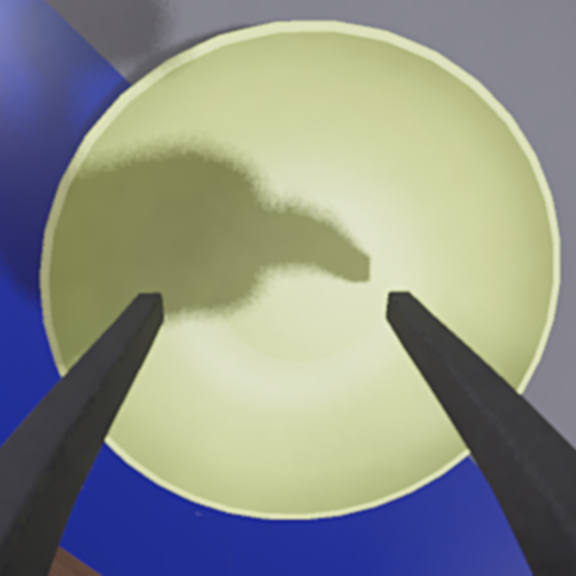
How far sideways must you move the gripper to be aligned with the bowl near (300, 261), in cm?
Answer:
1 cm to the right
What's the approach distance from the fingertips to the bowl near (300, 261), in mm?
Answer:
30 mm
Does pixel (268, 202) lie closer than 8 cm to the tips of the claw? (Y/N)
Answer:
Y
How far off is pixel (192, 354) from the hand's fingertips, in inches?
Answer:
2 in
